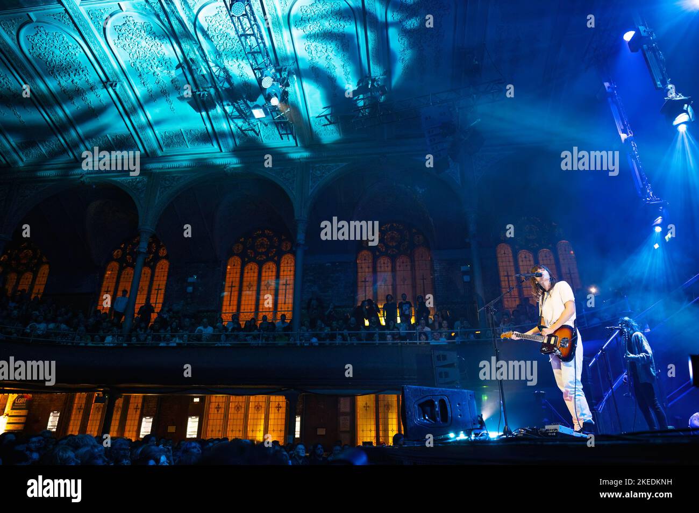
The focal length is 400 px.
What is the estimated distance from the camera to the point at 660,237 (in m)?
10.5

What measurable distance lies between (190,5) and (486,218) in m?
12.7

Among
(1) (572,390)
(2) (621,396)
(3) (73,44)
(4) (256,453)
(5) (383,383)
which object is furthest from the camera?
(3) (73,44)

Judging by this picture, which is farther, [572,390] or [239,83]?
[239,83]

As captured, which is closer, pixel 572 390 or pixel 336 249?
pixel 572 390

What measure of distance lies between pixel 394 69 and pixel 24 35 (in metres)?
12.4

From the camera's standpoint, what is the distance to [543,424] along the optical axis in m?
9.02

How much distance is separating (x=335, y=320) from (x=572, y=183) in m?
9.95

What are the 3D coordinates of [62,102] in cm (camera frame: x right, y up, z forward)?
(-1056, 565, 1473)

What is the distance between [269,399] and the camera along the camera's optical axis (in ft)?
49.1

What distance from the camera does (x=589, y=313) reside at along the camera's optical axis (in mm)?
9812

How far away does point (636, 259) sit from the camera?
12.6 meters

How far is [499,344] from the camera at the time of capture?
35.0 feet

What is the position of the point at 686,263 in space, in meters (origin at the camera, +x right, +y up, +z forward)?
(7.77, -0.15, 9.22)

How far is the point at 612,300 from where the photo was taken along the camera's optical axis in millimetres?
10312

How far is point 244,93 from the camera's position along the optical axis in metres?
13.7

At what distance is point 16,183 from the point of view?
15.7 metres

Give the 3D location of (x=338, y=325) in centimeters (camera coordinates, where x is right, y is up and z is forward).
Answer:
(-35, -215, 1258)

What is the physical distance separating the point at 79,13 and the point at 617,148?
17.6m

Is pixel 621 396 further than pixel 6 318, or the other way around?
pixel 6 318

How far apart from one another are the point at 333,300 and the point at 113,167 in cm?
1002

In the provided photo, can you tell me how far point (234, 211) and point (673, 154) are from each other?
15318 mm

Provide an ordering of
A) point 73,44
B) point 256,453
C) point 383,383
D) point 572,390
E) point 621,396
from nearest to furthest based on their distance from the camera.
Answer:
point 256,453 < point 572,390 < point 621,396 < point 383,383 < point 73,44
